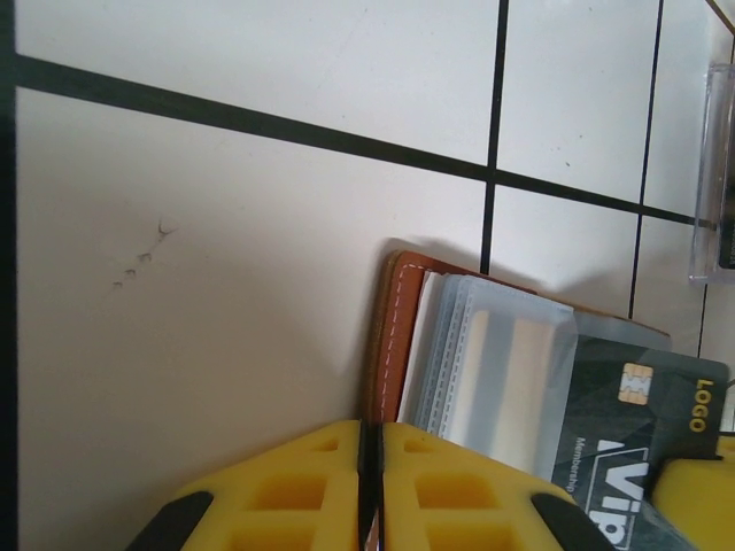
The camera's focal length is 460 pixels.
- How much distance separates the camera from the spot at pixel column 196, row 289 in cm?
= 7.2
- what is distance of the spot at pixel column 531, row 381 to the camera
[cm]
= 11.5
- quick q: the spot at pixel column 302, row 488 under 13 centimetres from the cam?
= yes
- Check whether the distance from the camera to the spot at pixel column 303, row 130 exceeds 20 centimetres.
= no
